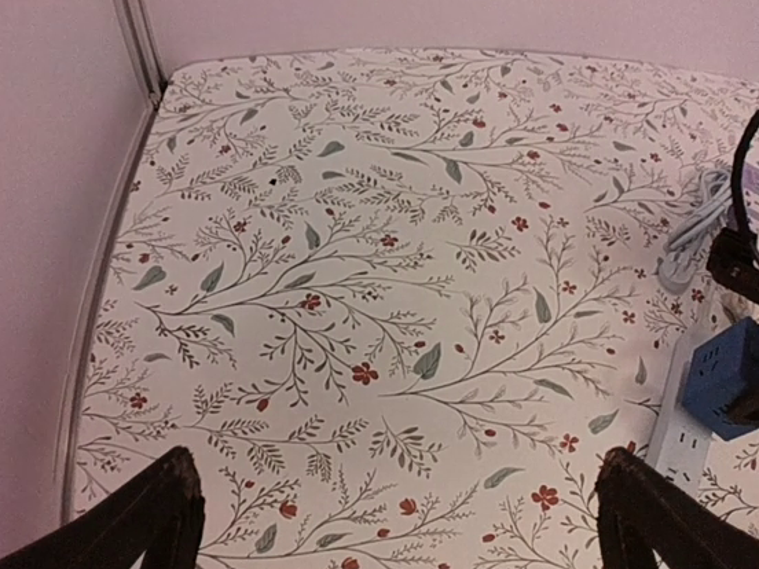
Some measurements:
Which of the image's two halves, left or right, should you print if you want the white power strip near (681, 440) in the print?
right
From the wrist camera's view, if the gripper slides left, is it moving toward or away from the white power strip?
away from
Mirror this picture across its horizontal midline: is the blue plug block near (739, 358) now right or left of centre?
right
